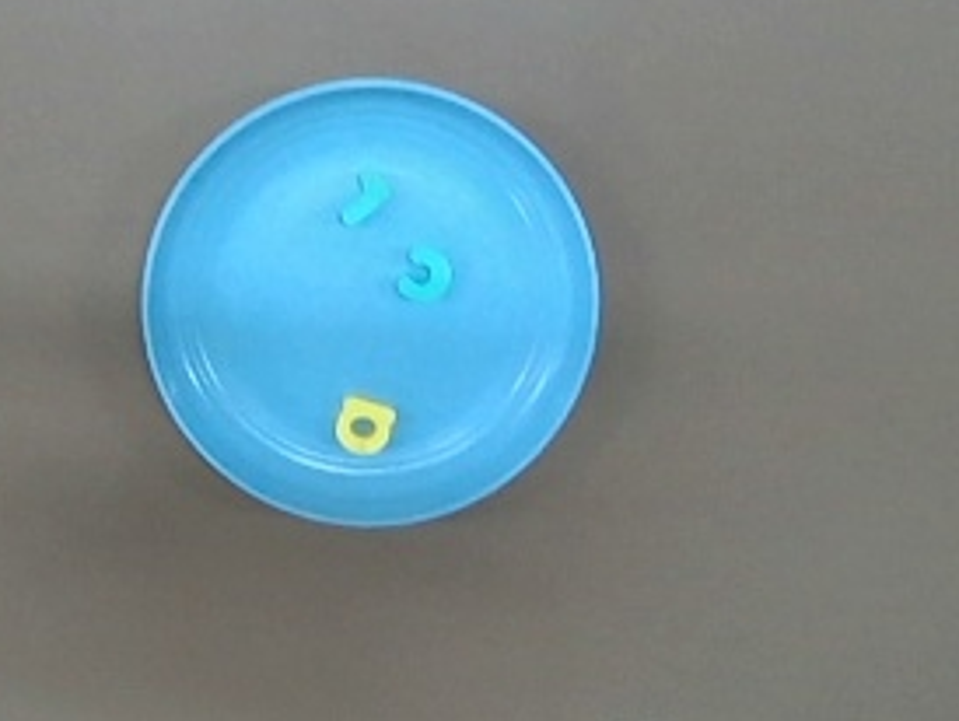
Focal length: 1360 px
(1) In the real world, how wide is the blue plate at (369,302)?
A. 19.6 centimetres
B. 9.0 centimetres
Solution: A
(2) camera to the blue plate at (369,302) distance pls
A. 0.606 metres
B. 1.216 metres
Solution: A
